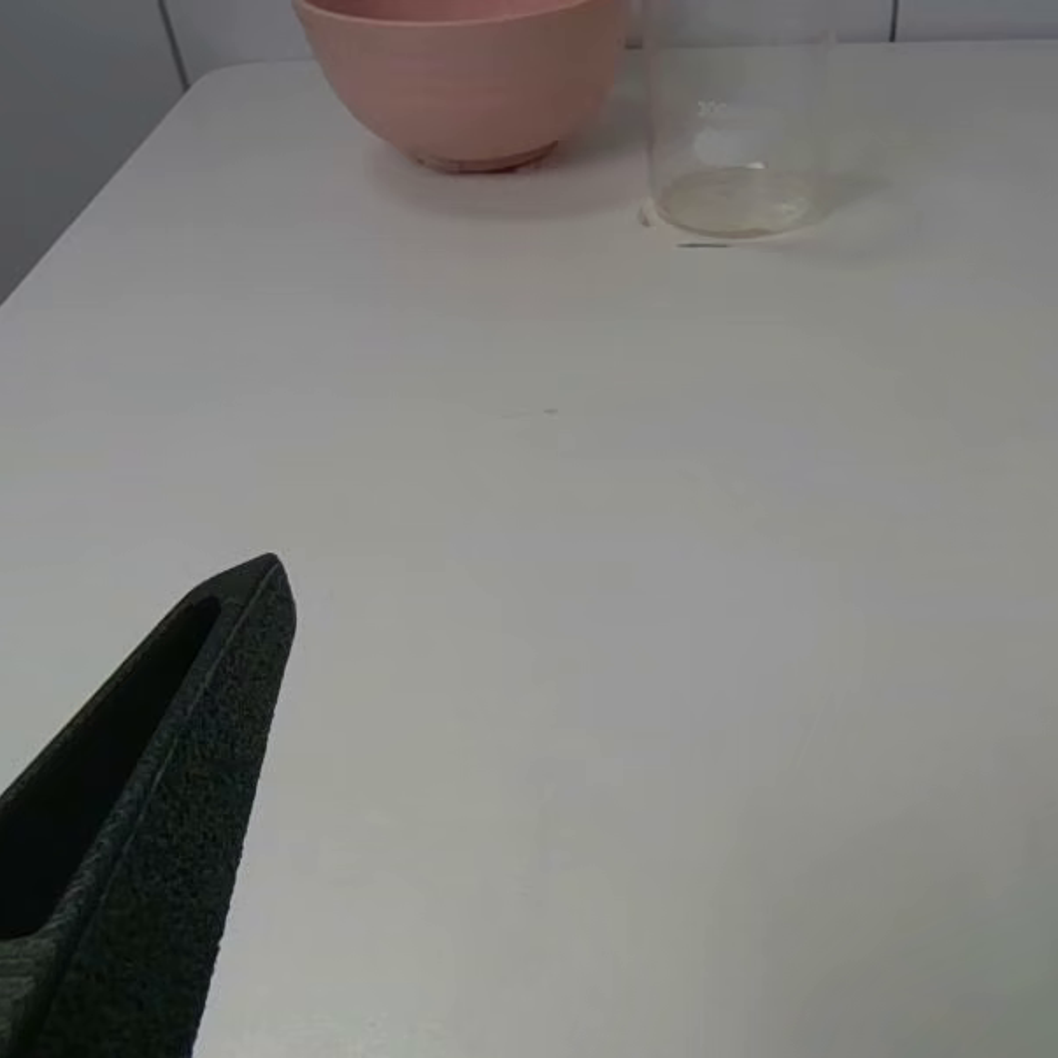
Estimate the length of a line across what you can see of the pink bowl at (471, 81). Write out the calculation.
Real size ≈ 11.8 cm
Opposite edges: (332, 85), (611, 85)
Size in pixels = 611 − 332 = 279 px
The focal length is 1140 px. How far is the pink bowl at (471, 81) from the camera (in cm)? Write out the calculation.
Depth = focal length × real size ÷ size in pixels = 1140 × 11.8 ÷ 279 = 48.2 cm
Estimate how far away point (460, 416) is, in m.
0.372
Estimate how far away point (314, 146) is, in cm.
53.0
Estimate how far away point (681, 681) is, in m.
0.285
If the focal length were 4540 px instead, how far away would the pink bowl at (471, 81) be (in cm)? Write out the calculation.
Depth = focal length × real size ÷ size in pixels = 4540 × 11.8 ÷ 279 = 192.0 cm
